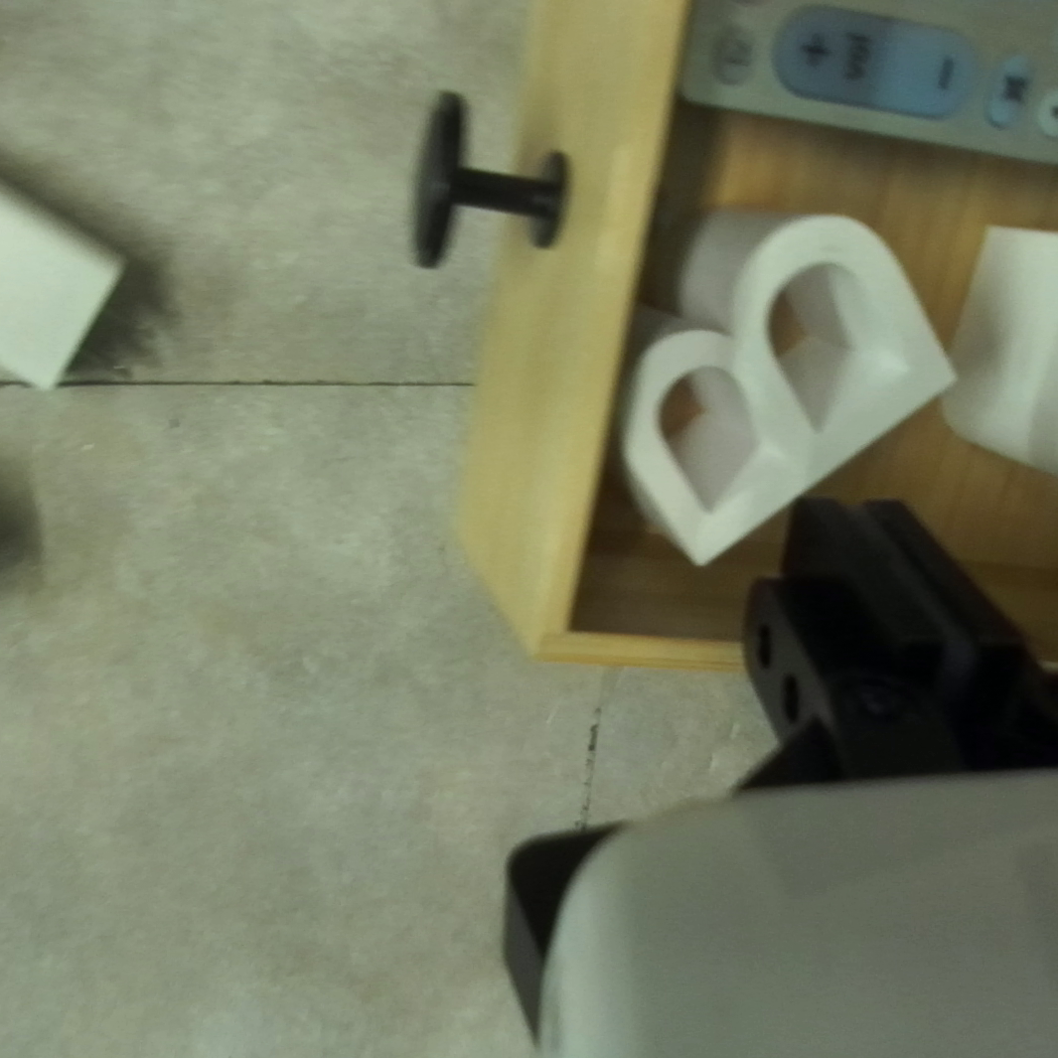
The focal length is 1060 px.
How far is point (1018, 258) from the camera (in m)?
0.234
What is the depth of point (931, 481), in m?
0.264
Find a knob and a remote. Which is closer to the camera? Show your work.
Knob: pixel (486, 180), depth ≈ 18.9 cm
Remote: pixel (1002, 88), depth ≈ 20.9 cm
Compare the depths: 18.9 < 20.9
Closer to the camera: knob
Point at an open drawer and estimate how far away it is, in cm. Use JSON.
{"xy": [531, 449], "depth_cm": 19.8}
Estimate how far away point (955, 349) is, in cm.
25.1
